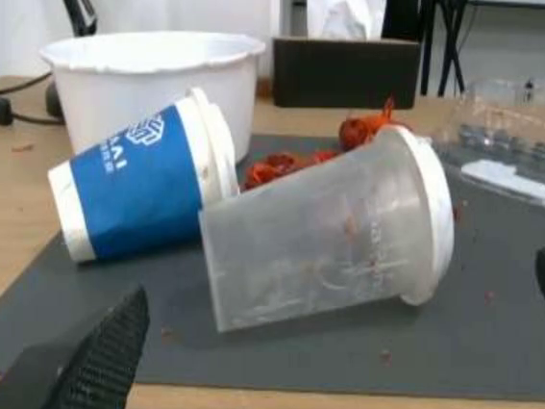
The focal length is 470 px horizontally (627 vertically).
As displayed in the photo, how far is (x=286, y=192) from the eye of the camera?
0.922 feet

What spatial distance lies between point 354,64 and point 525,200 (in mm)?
336

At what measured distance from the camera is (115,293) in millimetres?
327

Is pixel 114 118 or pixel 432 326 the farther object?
pixel 114 118

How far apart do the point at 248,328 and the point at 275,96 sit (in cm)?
47.7

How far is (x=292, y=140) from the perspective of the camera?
60.3 centimetres

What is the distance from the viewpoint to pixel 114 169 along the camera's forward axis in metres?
0.339

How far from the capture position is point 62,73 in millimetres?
443

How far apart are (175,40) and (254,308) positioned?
0.415 m

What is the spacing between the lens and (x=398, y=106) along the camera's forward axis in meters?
0.747

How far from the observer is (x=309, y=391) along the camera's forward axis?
251mm

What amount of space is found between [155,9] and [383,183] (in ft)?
2.141

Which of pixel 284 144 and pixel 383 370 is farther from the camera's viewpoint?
pixel 284 144

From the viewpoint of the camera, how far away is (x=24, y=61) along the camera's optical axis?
2.835 ft

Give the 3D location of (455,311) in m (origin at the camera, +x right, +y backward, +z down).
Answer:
(0.123, -0.307, 0.054)

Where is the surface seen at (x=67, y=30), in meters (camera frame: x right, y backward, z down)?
(-0.355, -0.845, -0.226)

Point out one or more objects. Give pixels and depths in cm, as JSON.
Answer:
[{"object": "cups", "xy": [320, 226], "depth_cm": 26.9}]

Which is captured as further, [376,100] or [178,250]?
[376,100]
